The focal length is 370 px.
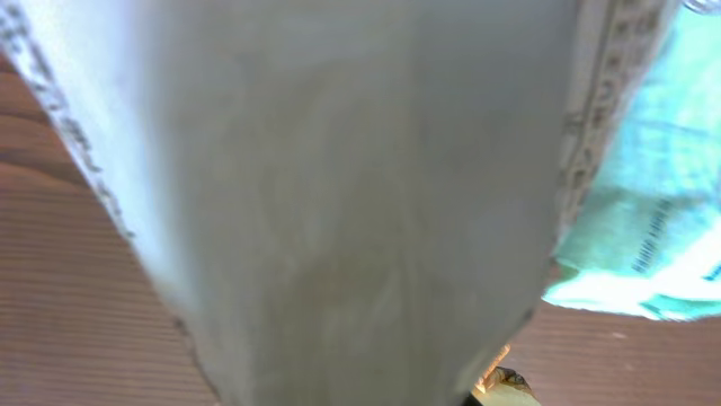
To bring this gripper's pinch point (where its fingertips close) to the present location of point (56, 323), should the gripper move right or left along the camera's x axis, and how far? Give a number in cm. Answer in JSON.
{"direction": "left", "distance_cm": 12.7}

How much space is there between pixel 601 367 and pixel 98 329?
0.21 m

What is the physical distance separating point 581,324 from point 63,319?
214 mm

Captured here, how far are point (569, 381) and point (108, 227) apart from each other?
200 millimetres

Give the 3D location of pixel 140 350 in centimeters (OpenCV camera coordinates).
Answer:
(-9.5, 6.3, 15.5)

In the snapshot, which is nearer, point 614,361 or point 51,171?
point 51,171

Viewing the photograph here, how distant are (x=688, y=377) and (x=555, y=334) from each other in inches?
2.59

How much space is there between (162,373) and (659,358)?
21.4 centimetres

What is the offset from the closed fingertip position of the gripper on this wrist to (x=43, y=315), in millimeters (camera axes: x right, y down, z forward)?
(-131, 12, 54)

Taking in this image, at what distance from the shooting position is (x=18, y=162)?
5.10 inches

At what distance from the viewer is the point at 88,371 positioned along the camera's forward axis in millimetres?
159

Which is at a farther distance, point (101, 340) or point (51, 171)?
point (101, 340)

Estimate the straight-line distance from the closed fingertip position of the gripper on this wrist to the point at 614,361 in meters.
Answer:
0.13

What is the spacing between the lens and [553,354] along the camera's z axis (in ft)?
0.50

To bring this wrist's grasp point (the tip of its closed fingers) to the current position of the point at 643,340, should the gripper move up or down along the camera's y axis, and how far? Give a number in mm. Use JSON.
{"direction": "down", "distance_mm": 23}

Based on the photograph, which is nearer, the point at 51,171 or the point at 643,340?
the point at 51,171

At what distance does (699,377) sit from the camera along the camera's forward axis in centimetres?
15.7

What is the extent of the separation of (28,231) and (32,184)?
20mm

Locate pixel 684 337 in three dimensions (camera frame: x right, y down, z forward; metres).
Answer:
(0.134, 0.056, 0.151)

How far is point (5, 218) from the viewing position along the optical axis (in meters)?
0.14

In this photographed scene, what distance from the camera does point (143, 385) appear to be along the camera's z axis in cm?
16.1

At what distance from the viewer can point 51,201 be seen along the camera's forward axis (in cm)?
13.4

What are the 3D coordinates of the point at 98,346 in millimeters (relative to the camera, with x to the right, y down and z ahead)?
(-113, 61, 154)

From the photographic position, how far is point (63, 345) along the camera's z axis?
0.15 meters

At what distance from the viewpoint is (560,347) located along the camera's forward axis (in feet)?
0.50
